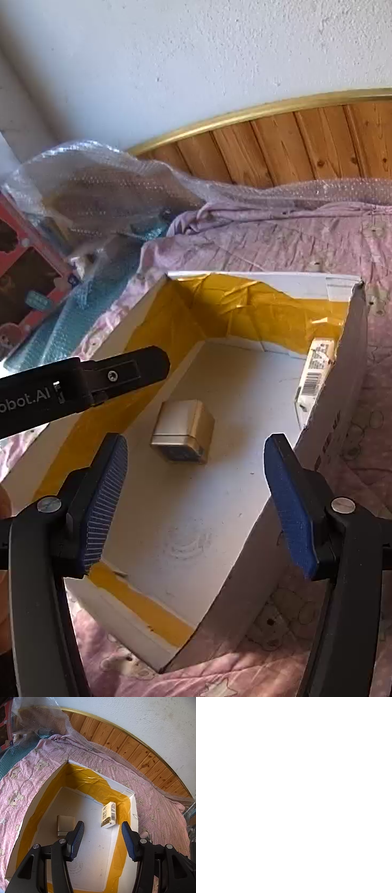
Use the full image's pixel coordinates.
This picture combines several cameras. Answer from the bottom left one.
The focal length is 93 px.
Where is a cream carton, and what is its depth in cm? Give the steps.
Position in the image: (109, 816)
Edges: (108, 827), (109, 801)
Apparent size = sqrt((109 - 108)**2 + (827 - 801)**2) = 26 px
Physical size ~ 8.2 cm
Depth = focal length * physical size / apparent size = 93 * 8.2 / 26 = 29.3 cm
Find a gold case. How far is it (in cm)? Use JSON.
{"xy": [66, 825], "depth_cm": 20.4}
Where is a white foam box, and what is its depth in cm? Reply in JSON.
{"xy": [118, 785], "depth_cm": 26.5}
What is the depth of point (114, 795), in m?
0.30
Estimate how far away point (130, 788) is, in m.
0.51
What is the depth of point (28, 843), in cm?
14.5
